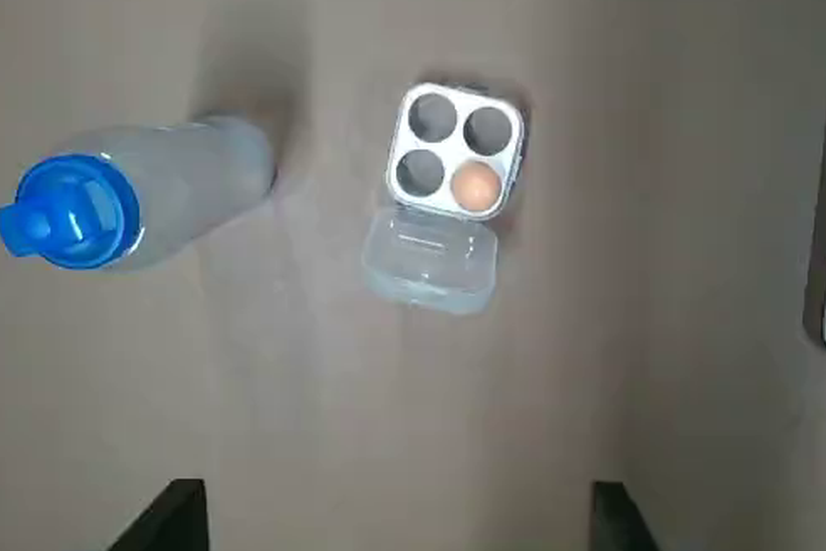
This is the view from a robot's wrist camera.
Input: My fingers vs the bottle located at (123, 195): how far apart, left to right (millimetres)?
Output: To be in line with the bottle located at (123, 195), the fingertips should slide 169 mm left.
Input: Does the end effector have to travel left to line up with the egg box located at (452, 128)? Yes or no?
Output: No
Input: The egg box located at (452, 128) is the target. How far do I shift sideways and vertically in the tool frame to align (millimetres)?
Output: The in-plane displacement from the gripper axis to the egg box located at (452, 128) amounts to 14 mm right and 128 mm up.
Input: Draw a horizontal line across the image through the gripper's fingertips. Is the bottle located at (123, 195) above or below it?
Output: The bottle located at (123, 195) appears above the gripper's fingertips in the image.
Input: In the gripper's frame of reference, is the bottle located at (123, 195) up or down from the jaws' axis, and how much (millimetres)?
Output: For the arm to point straight at the bottle located at (123, 195), its up/down shift in the gripper frame is 71 mm up.
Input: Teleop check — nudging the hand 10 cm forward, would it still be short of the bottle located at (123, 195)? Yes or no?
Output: Yes
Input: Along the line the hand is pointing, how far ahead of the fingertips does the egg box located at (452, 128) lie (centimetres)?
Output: In the gripper's forward direction, the gap from the tips to the egg box located at (452, 128) measures 42.1 cm.
